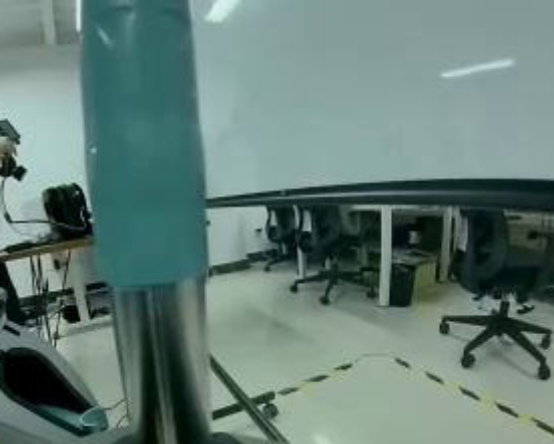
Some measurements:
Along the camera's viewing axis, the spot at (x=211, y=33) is 50.6 centimeters out.
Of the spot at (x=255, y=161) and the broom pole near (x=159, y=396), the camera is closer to the broom pole near (x=159, y=396).
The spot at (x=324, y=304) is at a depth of 225.8 centimeters.
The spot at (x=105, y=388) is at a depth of 114.5 centimeters.
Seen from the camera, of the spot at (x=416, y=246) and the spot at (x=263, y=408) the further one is the spot at (x=416, y=246).
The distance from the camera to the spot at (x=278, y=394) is 118.0 centimeters.
